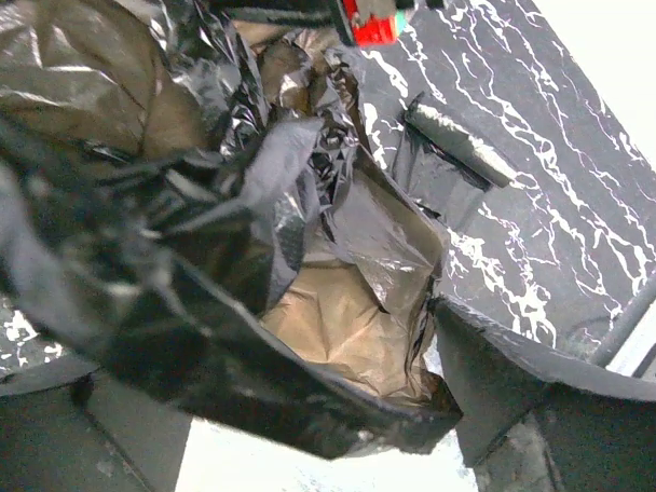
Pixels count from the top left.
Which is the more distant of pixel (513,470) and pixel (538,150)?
pixel (538,150)
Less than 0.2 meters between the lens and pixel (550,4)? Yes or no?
no
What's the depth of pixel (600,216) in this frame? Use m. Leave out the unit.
0.465
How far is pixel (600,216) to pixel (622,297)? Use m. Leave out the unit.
0.093
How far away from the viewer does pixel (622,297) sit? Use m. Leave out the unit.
0.464
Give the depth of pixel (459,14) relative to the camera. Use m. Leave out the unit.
0.436
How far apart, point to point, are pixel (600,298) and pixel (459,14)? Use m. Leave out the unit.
0.339
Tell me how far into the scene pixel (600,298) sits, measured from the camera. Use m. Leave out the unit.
0.454
